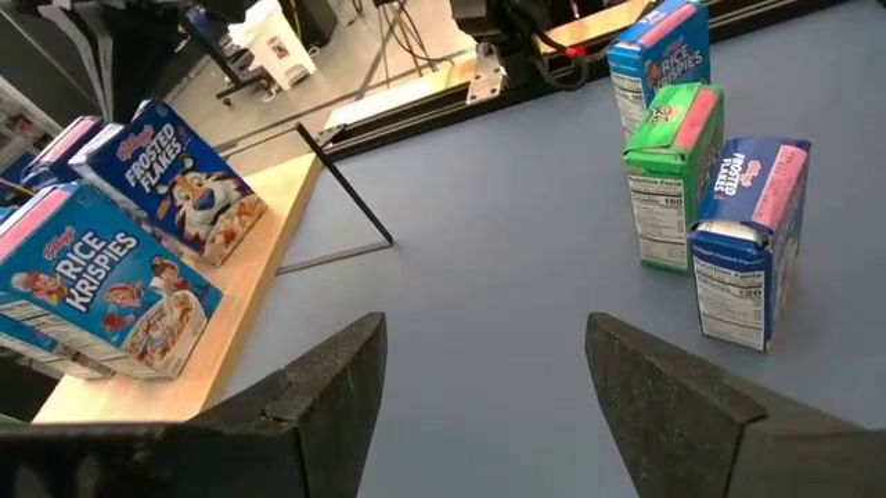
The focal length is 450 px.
To end up at the blue box located at column 659, row 50, does the pink strip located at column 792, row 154 have to move farther from the camera or closer to it?
A. closer
B. farther
-> B.
Would the pink strip be to the left of the fingers in this picture?
A. No
B. Yes
-> A.
Which vertical direction in the image is the pink strip from the blue box located at column 659, row 50? Pick up or down.
A. up
B. down
-> B.
Which side of the blue box located at column 659, row 50 are the gripper jaws on in the image, right or left?
A. left
B. right
-> A.
